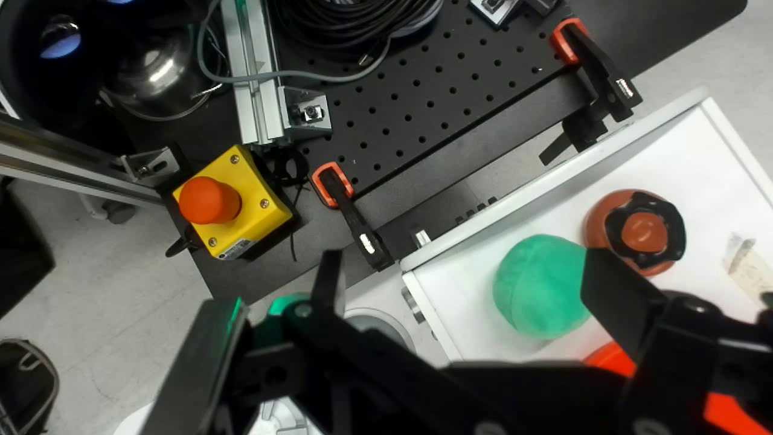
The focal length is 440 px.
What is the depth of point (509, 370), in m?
0.097
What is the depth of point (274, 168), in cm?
44.4
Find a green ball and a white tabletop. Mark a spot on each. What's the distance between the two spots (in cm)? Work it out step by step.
Green ball: pixel (537, 287), depth ≈ 25.8 cm
White tabletop: pixel (707, 163), depth ≈ 31.5 cm
Difference in the image plane ≈ 16.1 cm
Depth difference = 31.5 - 25.8 = 5.7 cm
Total distance = √(difference in the image plane² + depth difference²) = √(16.1² + 5.7²) = 17.1 cm
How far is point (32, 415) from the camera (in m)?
1.132
